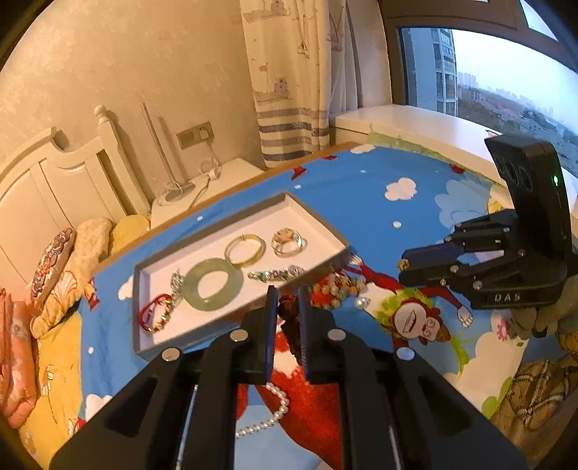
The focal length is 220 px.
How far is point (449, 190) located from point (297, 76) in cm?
67.1

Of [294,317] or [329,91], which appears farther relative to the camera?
[329,91]

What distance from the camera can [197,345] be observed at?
0.221 metres

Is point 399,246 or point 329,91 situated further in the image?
point 329,91

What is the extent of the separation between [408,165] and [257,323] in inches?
19.39

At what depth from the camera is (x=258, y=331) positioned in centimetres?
8.5

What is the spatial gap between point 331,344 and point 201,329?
18.2 cm

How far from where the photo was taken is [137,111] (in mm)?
717

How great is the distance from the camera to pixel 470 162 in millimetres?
334

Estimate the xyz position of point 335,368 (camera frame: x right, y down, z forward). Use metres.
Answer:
(0.017, 0.046, 0.067)

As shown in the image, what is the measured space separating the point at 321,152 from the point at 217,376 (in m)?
0.598

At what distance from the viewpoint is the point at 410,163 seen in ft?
1.446

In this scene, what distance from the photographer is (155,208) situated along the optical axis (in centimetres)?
88.2

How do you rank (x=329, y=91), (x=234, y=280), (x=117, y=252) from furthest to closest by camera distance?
(x=329, y=91) → (x=117, y=252) → (x=234, y=280)

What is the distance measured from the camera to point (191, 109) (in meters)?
0.856

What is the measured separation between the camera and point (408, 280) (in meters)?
0.164

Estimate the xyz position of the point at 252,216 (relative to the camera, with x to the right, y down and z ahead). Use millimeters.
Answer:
(-59, -36, 368)
